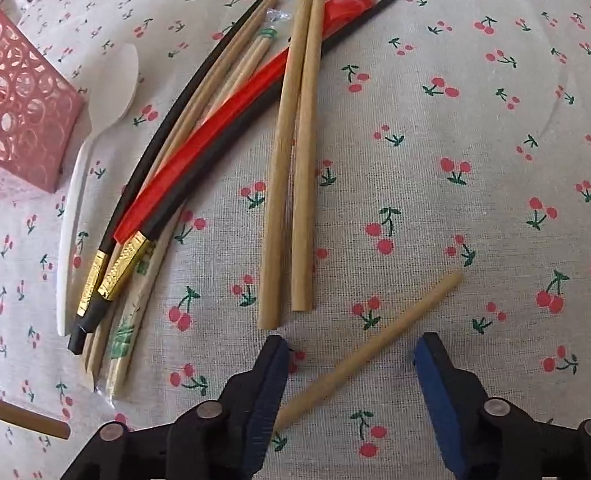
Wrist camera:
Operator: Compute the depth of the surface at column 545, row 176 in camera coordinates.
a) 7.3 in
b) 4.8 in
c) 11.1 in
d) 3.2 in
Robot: b)
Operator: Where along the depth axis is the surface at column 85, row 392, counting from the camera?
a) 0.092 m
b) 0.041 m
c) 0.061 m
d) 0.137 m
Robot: d)
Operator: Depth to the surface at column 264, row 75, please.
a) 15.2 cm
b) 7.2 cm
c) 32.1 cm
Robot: a)
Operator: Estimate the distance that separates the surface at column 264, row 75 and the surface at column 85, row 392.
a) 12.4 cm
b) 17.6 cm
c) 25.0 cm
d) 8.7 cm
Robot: b)
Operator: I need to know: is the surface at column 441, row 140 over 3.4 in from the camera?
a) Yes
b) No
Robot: a)
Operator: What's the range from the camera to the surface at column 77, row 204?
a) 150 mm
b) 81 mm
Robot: a)
